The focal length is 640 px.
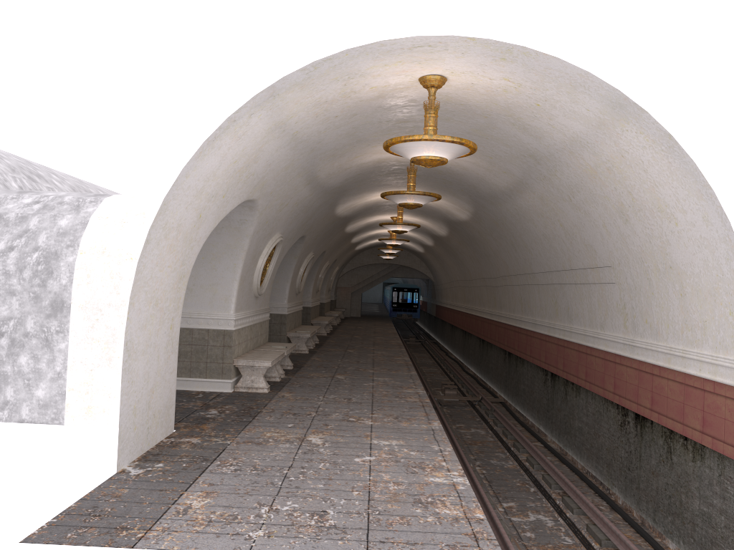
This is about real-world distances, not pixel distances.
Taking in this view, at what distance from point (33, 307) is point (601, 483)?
26.2 ft

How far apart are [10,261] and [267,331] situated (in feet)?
20.7

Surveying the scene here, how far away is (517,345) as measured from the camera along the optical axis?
15.0 meters

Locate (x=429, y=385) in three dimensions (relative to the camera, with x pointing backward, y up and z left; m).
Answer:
(-18.91, -3.29, -1.87)

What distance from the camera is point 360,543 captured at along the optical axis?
170 inches

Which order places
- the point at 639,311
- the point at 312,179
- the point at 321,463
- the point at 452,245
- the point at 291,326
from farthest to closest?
1. the point at 452,245
2. the point at 291,326
3. the point at 312,179
4. the point at 639,311
5. the point at 321,463

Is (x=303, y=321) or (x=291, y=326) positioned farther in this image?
(x=303, y=321)

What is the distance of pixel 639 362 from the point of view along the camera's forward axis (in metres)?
8.07

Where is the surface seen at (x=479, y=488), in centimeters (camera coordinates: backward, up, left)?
(-823, -277, -145)

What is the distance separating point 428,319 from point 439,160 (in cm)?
3479

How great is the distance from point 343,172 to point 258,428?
5.13 meters

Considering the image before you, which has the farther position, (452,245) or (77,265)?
(452,245)

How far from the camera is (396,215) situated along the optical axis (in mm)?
19674

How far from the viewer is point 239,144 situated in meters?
6.45

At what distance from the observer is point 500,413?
13428mm

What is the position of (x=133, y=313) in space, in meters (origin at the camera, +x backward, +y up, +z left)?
(-5.78, -0.35, 2.12)

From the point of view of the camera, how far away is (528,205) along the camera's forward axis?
10722 mm

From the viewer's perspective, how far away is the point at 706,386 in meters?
6.43

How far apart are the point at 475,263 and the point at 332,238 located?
4.43 meters

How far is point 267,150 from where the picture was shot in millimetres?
7304

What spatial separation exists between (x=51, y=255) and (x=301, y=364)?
705 centimetres

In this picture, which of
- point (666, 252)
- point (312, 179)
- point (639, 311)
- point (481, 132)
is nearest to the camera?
point (666, 252)

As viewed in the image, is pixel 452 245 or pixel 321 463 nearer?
pixel 321 463
